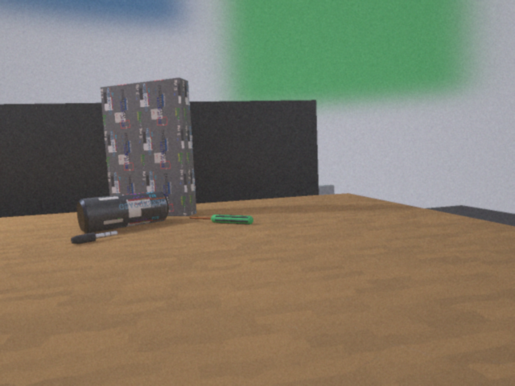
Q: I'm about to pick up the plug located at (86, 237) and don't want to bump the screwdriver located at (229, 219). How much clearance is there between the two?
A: 12.9 cm.
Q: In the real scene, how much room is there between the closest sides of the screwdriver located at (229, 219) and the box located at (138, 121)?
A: 5.8 cm.
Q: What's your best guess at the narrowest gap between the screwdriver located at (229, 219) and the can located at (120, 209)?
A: 3.9 cm.
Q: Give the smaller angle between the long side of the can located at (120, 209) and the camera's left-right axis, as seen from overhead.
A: 39°.
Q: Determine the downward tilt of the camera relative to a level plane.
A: 6°.
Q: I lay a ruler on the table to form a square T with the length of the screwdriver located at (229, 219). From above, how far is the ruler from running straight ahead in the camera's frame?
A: 26°.
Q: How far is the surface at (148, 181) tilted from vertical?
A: 0°.
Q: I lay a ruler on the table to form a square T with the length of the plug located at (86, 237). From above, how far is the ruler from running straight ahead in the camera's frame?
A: 40°.
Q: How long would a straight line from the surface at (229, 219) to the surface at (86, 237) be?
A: 20.5 cm.
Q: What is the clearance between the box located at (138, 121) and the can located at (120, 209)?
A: 3.1 cm.
